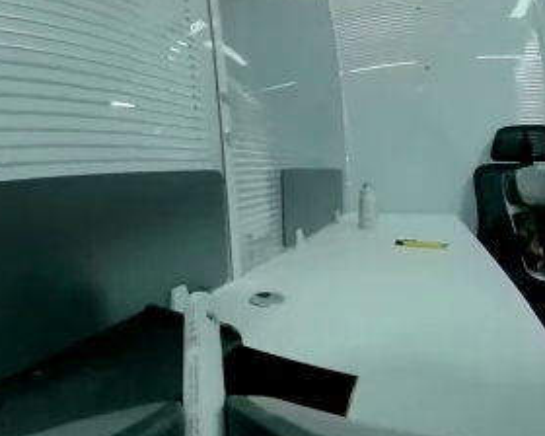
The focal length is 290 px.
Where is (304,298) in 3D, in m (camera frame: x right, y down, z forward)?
(0.063, 0.149, 0.545)

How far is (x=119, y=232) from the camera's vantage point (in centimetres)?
34.8

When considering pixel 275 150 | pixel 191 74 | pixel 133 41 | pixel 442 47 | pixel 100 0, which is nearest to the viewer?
pixel 100 0

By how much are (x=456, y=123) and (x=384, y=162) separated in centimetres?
43.0

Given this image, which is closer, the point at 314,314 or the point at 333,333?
the point at 333,333

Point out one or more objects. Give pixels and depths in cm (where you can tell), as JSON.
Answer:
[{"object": "box", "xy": [61, 376], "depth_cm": 18.5}, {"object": "marker", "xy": [197, 411], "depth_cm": 9.3}, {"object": "office chair", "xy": [530, 152]}]

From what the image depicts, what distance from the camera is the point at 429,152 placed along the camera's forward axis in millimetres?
1549

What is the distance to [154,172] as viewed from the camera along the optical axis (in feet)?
1.332

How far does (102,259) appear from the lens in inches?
12.68

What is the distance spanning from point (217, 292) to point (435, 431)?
433 mm

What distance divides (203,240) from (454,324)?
1.432 feet

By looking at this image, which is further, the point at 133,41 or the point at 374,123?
the point at 374,123

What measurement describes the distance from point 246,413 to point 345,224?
4.206 ft

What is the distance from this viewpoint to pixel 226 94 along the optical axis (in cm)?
62.3

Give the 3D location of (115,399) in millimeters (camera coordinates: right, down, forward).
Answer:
(-111, 136, 171)

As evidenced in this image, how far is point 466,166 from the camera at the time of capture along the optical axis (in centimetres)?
147.8

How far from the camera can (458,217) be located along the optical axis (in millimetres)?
1519

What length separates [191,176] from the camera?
1.593 feet
